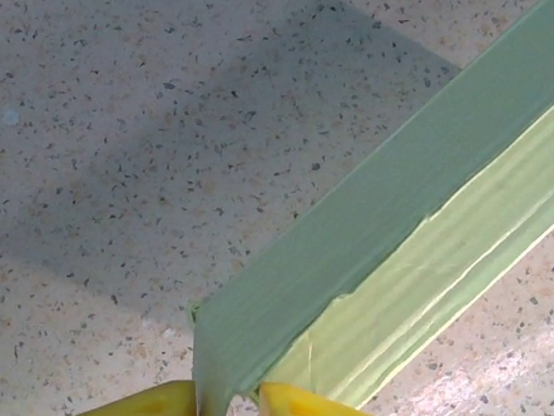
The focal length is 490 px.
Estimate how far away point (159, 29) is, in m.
0.221
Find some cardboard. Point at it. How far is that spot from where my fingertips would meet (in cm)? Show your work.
Where the fingertips would meet: pixel (227, 409), depth ≈ 9.3 cm
Cardboard: pixel (486, 124), depth ≈ 10.0 cm
Ahead = object depth − fingertip depth = 10.0 − 9.3 = 0.7 cm
Right of the fingertips ≈ 5.4 cm
Down from the fingertips ≈ -5.6 cm
Total distance = √(ahead² + right² + down²) = √(0.7² + 5.4² + (-5.6)²) = 7.8 cm
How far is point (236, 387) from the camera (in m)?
0.087
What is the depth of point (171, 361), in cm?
20.7
